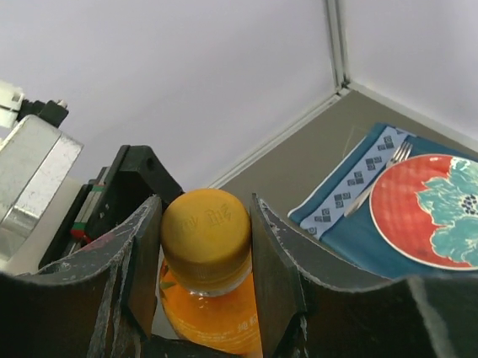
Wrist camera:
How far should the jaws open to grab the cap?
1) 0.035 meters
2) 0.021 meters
1
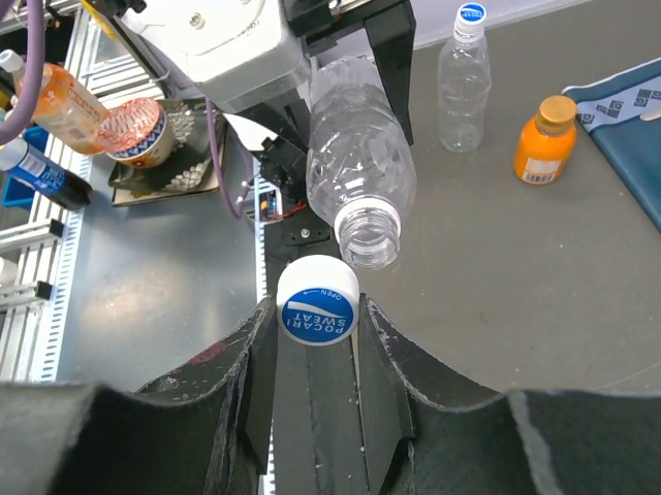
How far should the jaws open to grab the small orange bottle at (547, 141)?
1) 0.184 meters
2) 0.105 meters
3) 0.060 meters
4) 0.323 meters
3
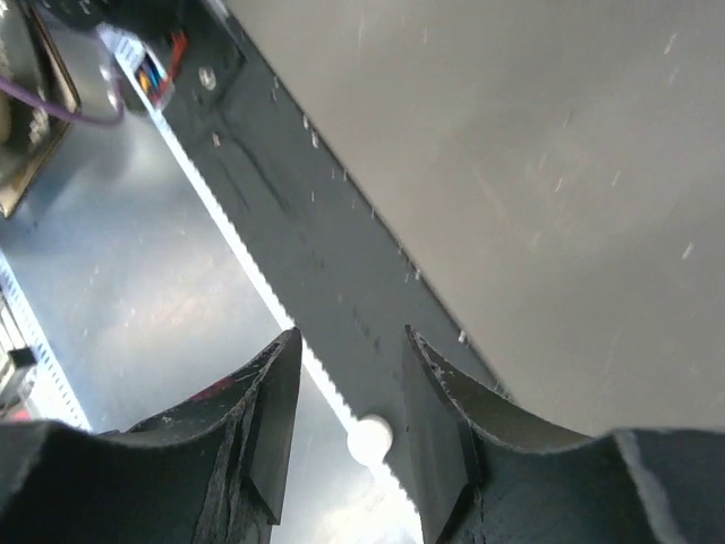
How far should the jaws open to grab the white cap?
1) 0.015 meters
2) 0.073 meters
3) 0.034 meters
3
